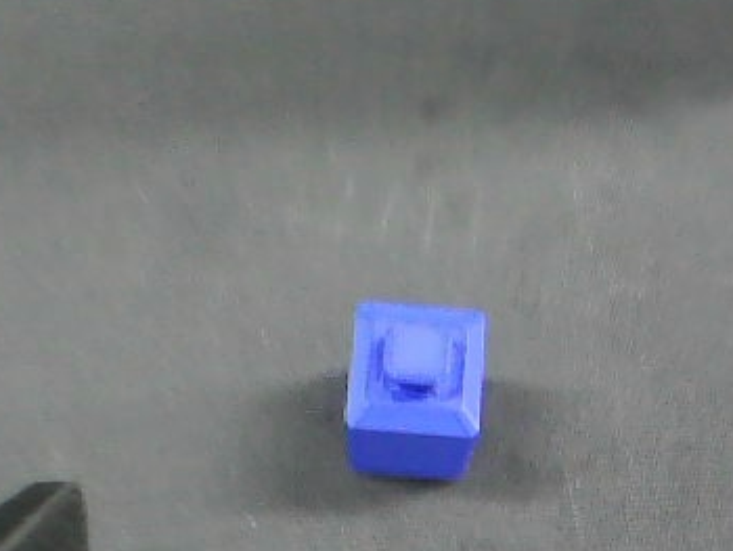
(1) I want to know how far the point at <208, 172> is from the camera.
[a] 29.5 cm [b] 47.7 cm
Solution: b
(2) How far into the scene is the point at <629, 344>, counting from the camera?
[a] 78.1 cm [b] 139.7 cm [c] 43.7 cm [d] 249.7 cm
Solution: c
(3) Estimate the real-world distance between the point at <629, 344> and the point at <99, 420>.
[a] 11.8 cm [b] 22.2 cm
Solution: b
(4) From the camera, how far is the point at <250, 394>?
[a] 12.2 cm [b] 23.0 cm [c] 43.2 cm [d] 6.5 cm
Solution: c
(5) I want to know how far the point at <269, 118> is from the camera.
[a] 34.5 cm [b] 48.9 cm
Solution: b
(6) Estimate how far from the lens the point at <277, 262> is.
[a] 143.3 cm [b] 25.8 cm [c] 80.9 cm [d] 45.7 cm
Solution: d
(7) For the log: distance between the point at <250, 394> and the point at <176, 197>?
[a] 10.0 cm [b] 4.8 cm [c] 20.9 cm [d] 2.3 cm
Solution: a
